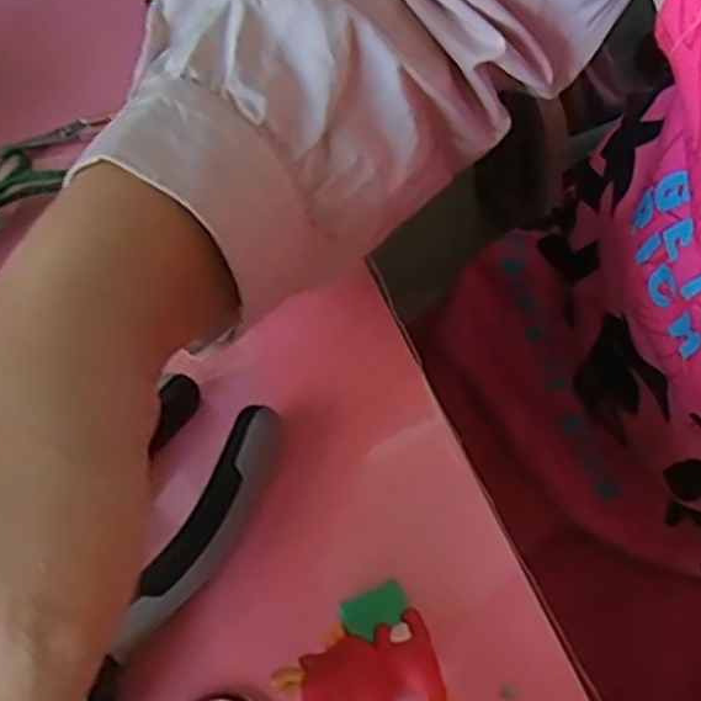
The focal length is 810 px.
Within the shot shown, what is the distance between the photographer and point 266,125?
9.23 inches

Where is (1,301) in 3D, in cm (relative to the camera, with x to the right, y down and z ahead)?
(-6.9, -1.1, 18.9)

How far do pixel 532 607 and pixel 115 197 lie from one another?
0.561ft

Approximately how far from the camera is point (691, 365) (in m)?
0.350

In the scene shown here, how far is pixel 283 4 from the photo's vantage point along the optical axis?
9.54 inches

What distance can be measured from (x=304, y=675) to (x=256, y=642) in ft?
0.082

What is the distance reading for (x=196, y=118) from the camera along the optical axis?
22.5cm

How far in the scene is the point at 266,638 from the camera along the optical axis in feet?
0.884

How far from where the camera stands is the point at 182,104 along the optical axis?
226 mm

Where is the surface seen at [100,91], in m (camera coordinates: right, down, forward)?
(-0.146, -0.160, 0.528)

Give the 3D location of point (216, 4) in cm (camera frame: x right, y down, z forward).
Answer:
(-3.8, -10.5, 25.0)

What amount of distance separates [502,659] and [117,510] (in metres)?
0.138

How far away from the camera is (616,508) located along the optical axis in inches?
19.52

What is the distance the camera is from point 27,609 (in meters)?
0.161

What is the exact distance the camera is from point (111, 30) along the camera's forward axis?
0.502 m
